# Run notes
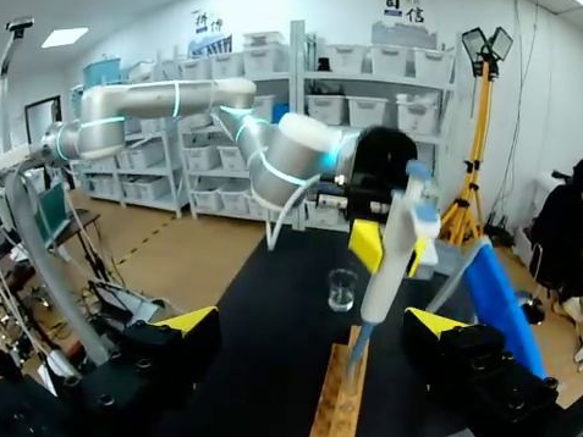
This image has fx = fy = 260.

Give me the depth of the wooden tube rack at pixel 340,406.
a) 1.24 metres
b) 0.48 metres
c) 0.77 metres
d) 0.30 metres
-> d
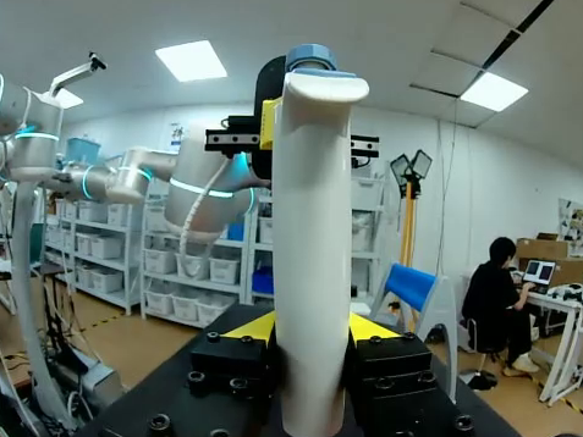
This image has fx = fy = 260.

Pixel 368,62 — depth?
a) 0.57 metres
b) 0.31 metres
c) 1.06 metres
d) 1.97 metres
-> d
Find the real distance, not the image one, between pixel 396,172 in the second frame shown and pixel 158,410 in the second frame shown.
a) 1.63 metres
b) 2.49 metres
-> b
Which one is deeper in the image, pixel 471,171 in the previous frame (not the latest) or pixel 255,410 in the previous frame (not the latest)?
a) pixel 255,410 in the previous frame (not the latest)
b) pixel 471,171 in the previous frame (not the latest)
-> b
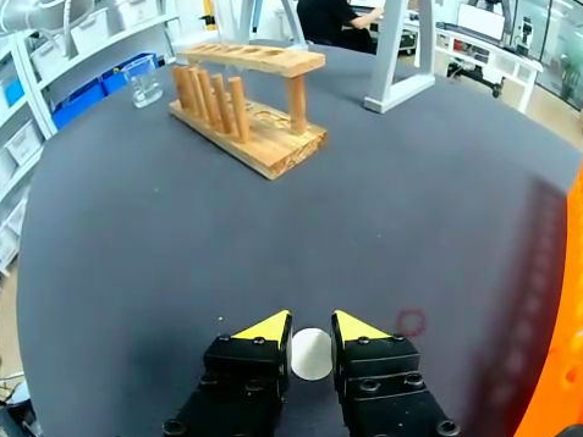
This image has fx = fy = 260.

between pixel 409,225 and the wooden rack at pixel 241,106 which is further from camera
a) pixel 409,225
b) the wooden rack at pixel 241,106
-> b
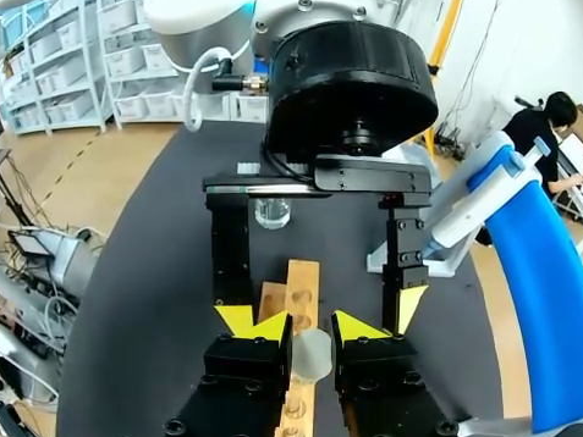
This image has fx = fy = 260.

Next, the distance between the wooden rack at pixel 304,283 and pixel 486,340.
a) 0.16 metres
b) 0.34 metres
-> b
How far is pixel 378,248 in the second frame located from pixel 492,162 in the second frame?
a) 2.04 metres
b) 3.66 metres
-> a
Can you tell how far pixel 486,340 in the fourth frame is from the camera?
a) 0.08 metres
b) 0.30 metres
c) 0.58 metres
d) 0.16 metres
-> b
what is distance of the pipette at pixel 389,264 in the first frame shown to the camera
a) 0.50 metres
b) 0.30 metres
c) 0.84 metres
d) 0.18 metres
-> d
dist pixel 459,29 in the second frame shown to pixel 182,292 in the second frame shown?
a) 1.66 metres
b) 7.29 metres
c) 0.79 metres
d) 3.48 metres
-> d
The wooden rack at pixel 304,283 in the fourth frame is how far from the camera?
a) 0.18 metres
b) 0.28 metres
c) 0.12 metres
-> b
